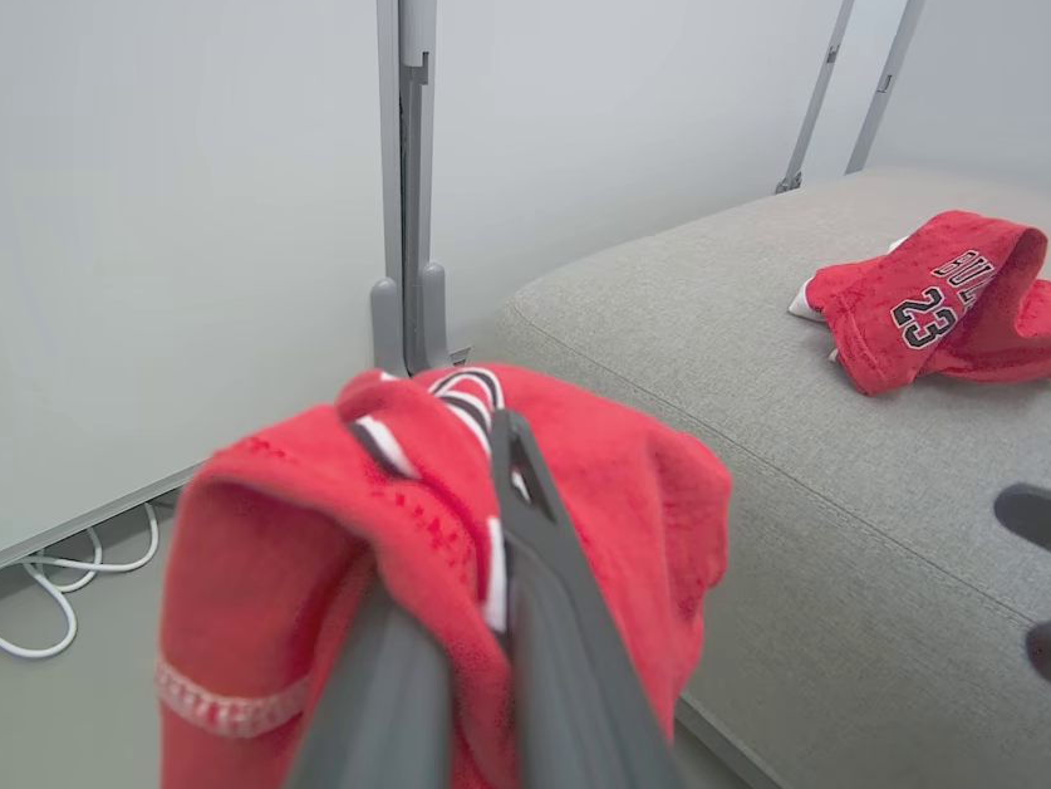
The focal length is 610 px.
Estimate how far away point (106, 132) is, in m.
0.514
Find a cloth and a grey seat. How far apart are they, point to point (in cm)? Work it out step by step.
Cloth: at (938, 308), depth: about 37.7 cm
Grey seat: at (865, 697), depth: about 35.6 cm
Gap in the image plane: about 24.2 cm
Depth gap = 37.7 - 35.6 = 2.1 cm
Straight-line distance = sqrt(gap in the image plane^2 + depth gap^2) = sqrt(24.2^2 + 2.1^2) = 24.3 cm
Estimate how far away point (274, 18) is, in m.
0.563
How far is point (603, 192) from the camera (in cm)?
102.5
